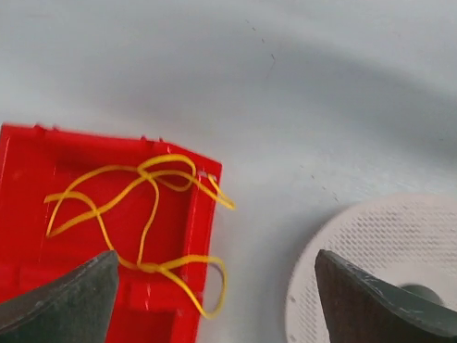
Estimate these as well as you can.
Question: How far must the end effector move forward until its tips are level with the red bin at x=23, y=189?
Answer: 0.135 m.

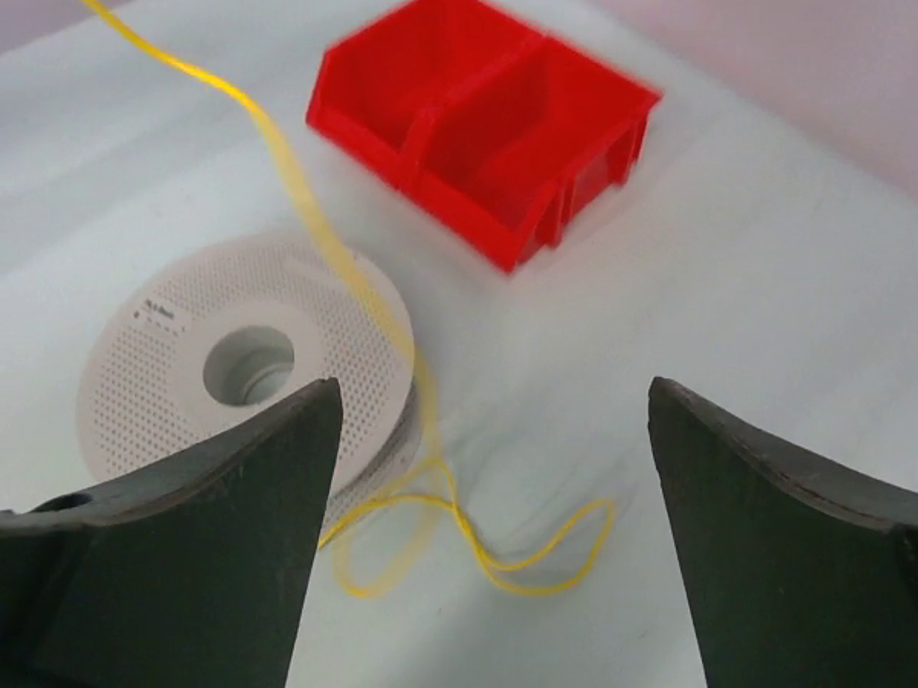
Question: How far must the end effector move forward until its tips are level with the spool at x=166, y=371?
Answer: 0.122 m.

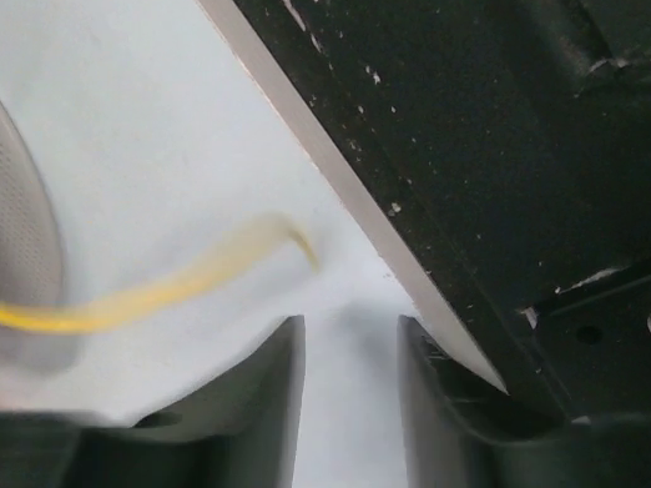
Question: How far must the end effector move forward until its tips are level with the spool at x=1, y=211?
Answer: 0.089 m.

